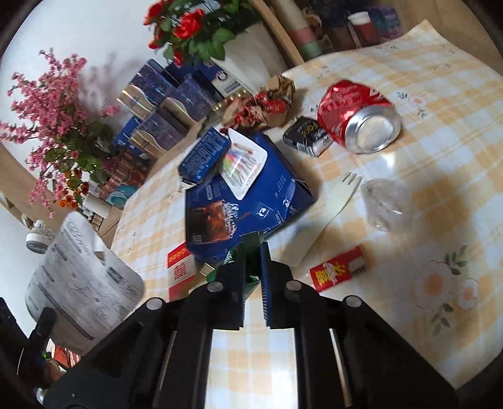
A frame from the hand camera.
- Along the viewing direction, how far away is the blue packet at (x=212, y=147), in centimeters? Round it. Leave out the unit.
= 28
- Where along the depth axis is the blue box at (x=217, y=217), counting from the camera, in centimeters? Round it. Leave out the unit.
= 24
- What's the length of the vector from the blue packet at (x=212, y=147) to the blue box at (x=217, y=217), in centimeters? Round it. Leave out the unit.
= 11
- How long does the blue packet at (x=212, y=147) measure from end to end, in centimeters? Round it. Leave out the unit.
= 9
